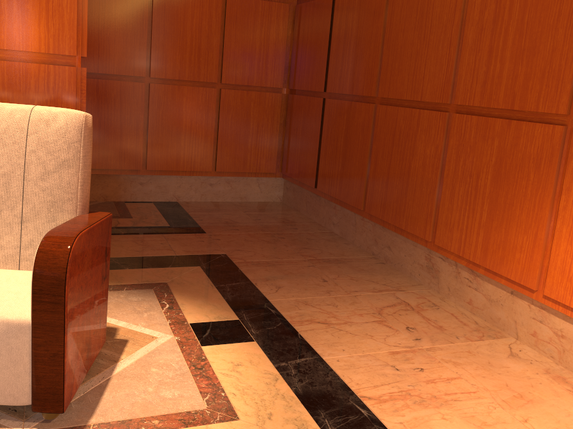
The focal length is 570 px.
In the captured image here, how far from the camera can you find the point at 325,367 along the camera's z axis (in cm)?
235

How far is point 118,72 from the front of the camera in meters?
4.69

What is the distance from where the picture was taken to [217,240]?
13.3 ft

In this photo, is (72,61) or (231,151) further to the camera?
(231,151)

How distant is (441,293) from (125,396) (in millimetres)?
1981

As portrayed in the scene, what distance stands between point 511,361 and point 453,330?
0.34 metres

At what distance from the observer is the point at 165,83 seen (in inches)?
192

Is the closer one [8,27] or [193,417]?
[193,417]

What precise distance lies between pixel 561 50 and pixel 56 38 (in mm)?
2223

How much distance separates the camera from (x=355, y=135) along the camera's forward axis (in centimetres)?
414

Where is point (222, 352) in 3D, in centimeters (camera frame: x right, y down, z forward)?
(-27, 58, 240)

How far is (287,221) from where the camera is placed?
481 cm

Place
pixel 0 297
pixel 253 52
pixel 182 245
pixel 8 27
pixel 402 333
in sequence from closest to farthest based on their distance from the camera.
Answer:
pixel 0 297 < pixel 8 27 < pixel 402 333 < pixel 182 245 < pixel 253 52

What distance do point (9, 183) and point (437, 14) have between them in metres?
2.45

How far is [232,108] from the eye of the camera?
16.8ft

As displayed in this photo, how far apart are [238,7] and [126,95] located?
1250 mm

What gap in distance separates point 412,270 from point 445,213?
0.53 meters

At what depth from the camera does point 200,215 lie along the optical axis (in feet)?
15.6

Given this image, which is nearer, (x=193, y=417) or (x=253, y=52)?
(x=193, y=417)

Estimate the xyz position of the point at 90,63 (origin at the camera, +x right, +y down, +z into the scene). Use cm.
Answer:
(-160, -124, 459)

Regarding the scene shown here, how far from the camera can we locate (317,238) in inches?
171

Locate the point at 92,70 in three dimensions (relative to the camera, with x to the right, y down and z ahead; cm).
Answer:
(-159, -118, 461)

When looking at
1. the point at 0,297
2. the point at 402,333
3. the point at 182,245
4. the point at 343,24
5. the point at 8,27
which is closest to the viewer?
the point at 0,297
